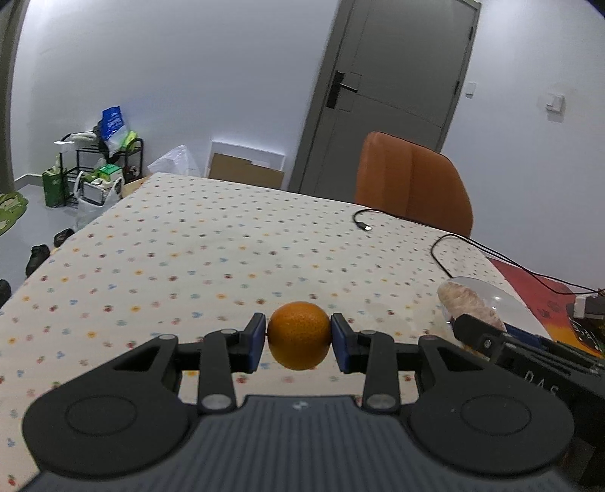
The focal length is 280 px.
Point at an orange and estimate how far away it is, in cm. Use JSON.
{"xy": [299, 335], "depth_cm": 13.2}
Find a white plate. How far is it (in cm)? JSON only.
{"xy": [503, 303], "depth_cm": 32.4}
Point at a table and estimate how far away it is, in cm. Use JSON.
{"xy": [189, 242], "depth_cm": 31.8}
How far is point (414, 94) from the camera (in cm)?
145.4
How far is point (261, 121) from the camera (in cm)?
154.8
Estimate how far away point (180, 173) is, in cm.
144.9
